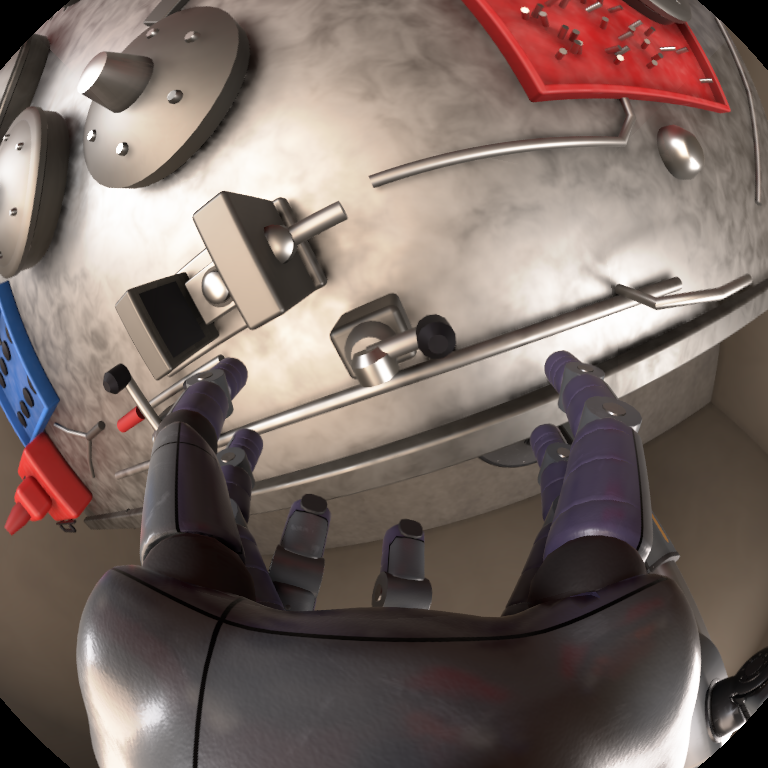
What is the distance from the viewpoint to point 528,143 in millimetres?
232

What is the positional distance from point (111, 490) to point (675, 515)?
2573mm

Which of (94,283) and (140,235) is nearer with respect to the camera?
(140,235)

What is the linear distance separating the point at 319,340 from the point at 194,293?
169mm

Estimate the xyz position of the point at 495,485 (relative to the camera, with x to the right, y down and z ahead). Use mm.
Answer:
(676, 616, 1655)

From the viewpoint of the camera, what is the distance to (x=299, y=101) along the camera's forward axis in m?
0.228

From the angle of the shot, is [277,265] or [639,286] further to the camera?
[639,286]

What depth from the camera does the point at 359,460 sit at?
0.431 metres

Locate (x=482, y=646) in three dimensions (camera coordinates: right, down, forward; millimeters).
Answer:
(10, 28, 22)

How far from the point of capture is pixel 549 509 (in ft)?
0.339

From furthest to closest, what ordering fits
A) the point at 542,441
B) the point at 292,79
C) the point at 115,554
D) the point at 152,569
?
the point at 115,554, the point at 292,79, the point at 542,441, the point at 152,569

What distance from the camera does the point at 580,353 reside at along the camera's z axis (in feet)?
1.193

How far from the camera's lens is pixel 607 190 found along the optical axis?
25.4 cm

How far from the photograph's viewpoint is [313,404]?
0.396 metres

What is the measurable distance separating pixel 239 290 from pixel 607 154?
1.535ft

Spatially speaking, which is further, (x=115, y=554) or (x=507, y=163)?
(x=115, y=554)

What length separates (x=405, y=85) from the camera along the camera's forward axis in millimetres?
218

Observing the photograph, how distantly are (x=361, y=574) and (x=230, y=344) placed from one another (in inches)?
75.27

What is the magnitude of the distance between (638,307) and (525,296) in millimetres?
205

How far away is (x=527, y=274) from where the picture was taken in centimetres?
32.0

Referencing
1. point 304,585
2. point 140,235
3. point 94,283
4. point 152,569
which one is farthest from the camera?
point 94,283

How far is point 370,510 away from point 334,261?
174.1 centimetres

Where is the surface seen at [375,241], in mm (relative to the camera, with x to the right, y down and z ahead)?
(-10, -162, 313)
